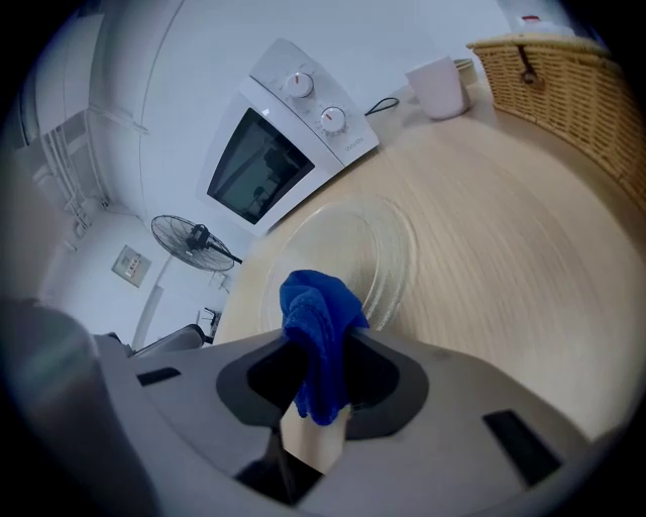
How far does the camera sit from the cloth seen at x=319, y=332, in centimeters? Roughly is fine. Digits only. 9
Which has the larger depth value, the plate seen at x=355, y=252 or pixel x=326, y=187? pixel x=326, y=187
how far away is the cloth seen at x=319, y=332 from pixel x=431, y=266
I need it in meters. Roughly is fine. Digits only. 0.10
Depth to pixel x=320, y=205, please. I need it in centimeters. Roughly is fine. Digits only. 30
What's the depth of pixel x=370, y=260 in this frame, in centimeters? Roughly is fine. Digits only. 15
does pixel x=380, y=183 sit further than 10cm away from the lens yes
